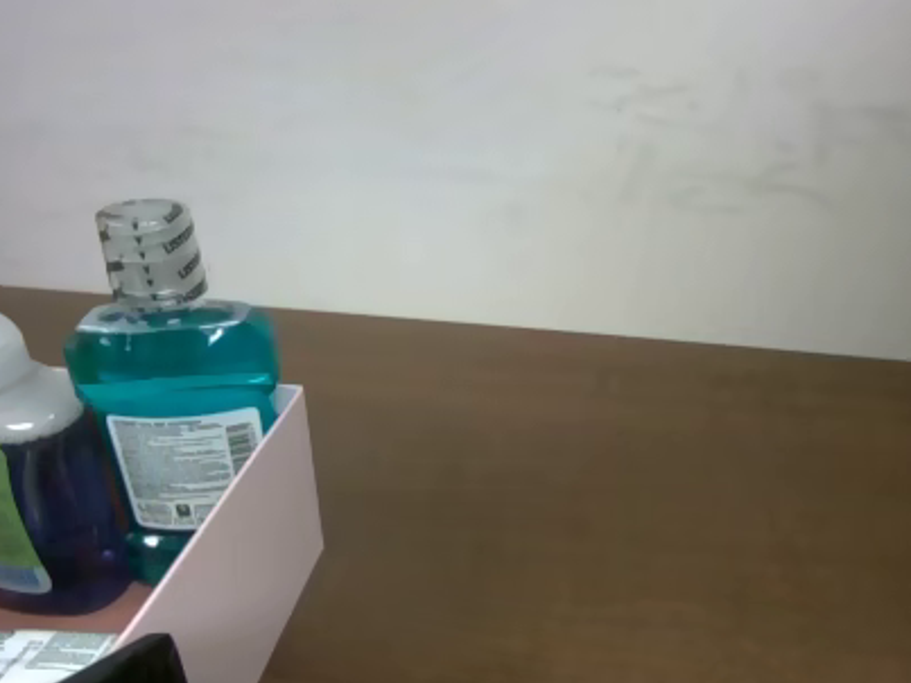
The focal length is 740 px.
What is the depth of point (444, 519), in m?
0.400
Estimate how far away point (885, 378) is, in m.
0.583
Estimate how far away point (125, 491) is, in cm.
31.2
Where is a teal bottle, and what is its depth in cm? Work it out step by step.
Position in the image: (170, 349)
Endpoints: (92, 406), (275, 349)
Apparent size = √((275 − 92)² + (406 − 349)²) = 192 px
Actual size ≈ 7.4 cm
Distance = focal length × actual size ÷ apparent size = 740 × 7.4 ÷ 192 = 28.5 cm
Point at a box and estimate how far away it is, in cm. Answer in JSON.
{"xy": [220, 602], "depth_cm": 25.7}
